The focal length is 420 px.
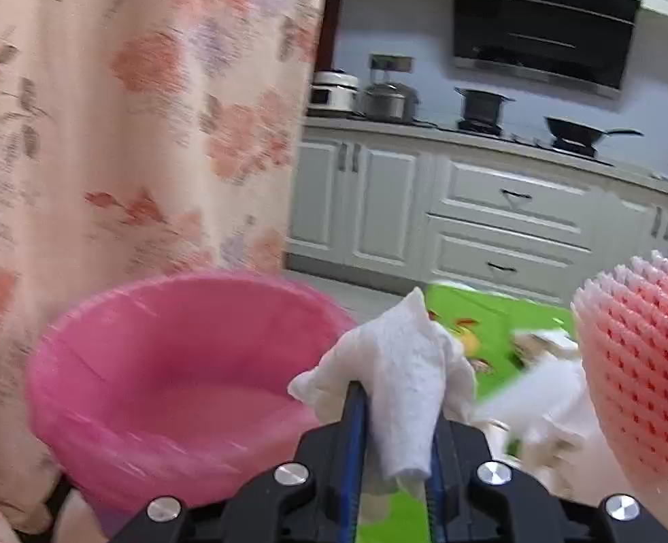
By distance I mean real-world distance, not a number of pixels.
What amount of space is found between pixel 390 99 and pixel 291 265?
99.0 centimetres

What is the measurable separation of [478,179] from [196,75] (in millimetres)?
1456

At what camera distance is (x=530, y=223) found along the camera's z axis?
1.625 meters

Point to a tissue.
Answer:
(399, 382)

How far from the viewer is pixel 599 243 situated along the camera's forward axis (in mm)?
1512

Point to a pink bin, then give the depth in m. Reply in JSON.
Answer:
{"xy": [178, 375], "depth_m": 0.393}

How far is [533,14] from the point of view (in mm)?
1577

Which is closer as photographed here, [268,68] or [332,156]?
[268,68]

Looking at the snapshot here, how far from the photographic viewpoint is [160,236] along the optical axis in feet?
1.471

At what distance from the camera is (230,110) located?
0.543 metres

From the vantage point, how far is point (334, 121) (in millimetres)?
1861

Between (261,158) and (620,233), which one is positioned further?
(620,233)

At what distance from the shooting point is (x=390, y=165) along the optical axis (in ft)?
5.961

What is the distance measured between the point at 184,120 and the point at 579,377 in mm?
459

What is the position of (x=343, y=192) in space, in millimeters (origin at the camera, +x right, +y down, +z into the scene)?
(42, -372, 1953)

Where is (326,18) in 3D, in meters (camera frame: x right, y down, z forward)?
(-0.095, -1.503, 2.174)

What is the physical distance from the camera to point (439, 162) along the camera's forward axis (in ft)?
5.652

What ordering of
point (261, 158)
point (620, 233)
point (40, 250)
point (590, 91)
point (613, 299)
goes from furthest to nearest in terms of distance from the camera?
1. point (590, 91)
2. point (620, 233)
3. point (261, 158)
4. point (40, 250)
5. point (613, 299)

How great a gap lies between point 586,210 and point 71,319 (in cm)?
176.8
